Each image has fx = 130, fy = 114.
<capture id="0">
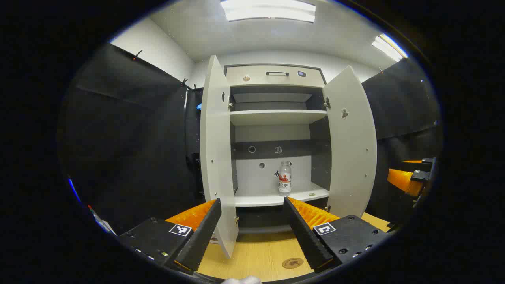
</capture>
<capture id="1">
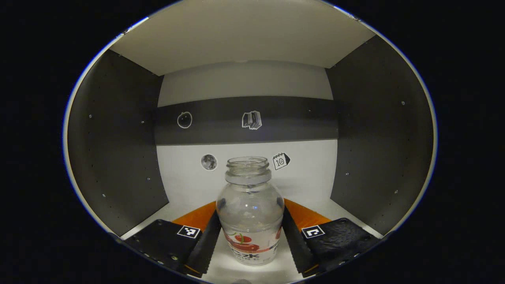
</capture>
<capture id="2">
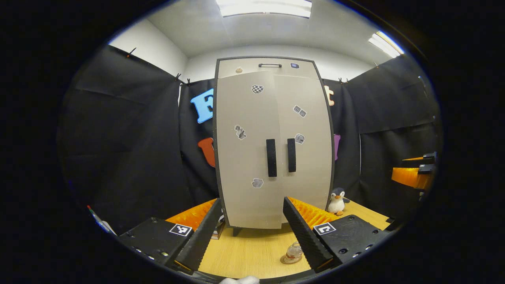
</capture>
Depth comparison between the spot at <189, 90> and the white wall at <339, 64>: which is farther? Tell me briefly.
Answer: The white wall at <339, 64> is the farther one.
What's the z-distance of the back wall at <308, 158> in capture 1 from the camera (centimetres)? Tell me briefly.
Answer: It's 27.4 cm away.
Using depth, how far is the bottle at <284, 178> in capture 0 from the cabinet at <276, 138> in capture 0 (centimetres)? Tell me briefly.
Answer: 29.9 cm
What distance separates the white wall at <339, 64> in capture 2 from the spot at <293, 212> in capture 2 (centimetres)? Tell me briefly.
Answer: About 243.1 cm apart.
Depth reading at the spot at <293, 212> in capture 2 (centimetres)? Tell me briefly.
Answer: Estimated at 10.2 cm.
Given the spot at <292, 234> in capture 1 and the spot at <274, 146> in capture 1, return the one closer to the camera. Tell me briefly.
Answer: That would be the spot at <292, 234> in capture 1.
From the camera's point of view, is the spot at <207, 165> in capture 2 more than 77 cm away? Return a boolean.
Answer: True
